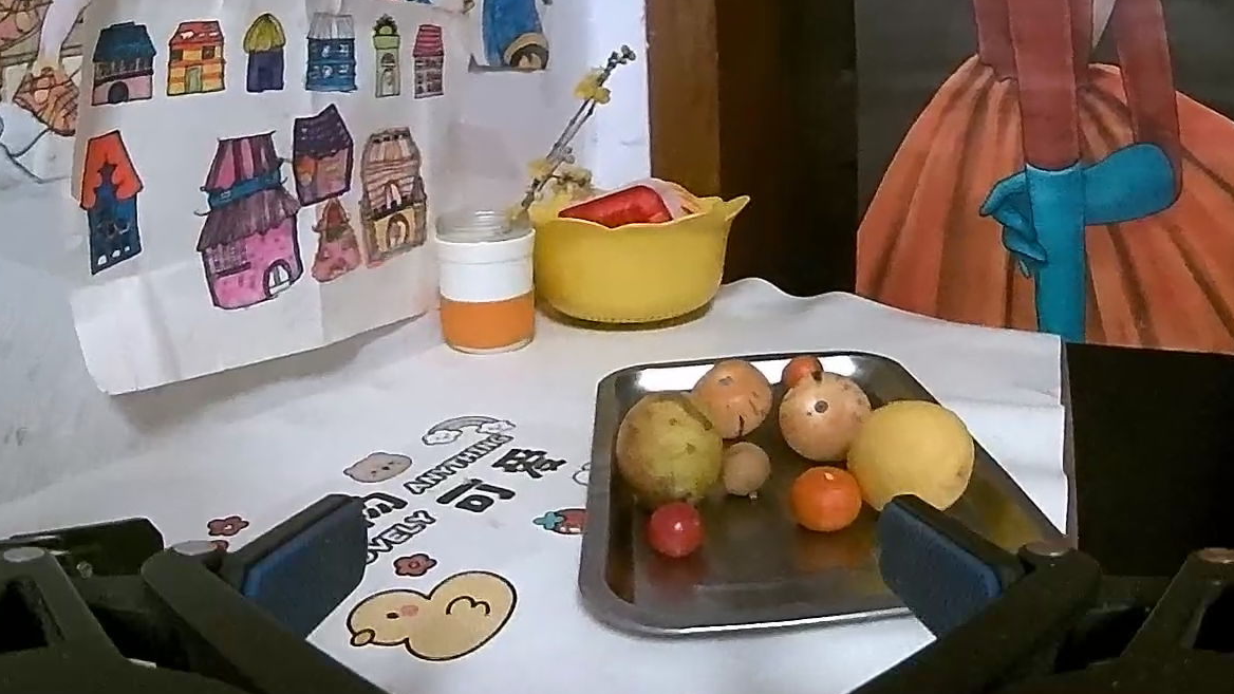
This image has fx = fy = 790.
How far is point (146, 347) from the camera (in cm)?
42.2
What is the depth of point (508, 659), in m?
0.272
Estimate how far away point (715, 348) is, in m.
0.644
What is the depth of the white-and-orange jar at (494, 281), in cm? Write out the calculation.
True size ≈ 7.6 cm
Edges: (439, 282), (532, 281)
Apparent size = √((532 - 439)² + (282 - 281)²) = 93 px
Depth = focal length × true size / apparent size = 790 × 7.6 / 93 = 64.6 cm
